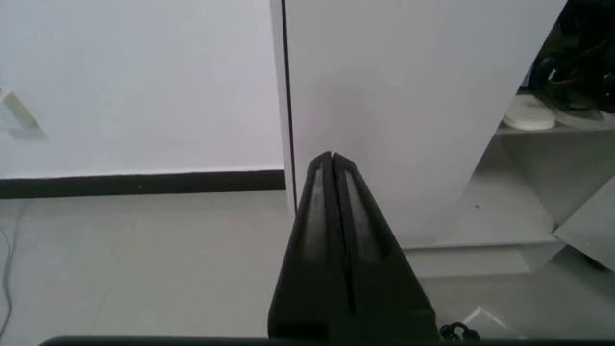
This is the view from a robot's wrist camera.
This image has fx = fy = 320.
which of the spot at (415, 54) and the spot at (199, 187) does the camera see from farther away
=> the spot at (199, 187)
How big is the depth gap between the spot at (154, 309) and the spot at (596, 253)? No need to be exact. Write numbers in words.
=> eleven centimetres
depth of the spot at (104, 277)
No need to be exact. Write numbers in words.
=> sixty centimetres
Compute the depth of the spot at (516, 276) in camera coordinates. No need to be exact. Write numbers in words.
=> sixty centimetres
From where this photo was taken, how far away is the spot at (140, 168)? No need to be exact. Write numbers in words.
=> sixty-six centimetres
